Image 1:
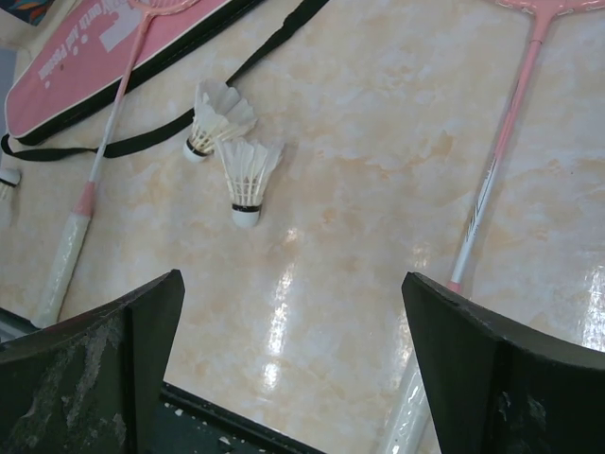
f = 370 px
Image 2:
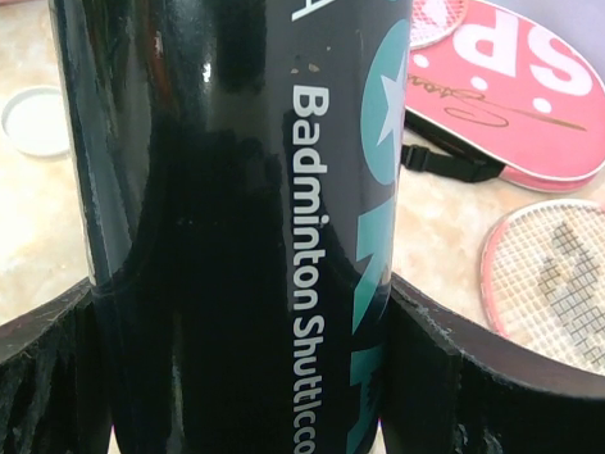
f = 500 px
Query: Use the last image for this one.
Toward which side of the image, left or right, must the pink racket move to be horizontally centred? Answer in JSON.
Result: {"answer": "left"}
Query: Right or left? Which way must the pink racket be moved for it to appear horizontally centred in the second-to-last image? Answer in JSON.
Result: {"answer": "right"}
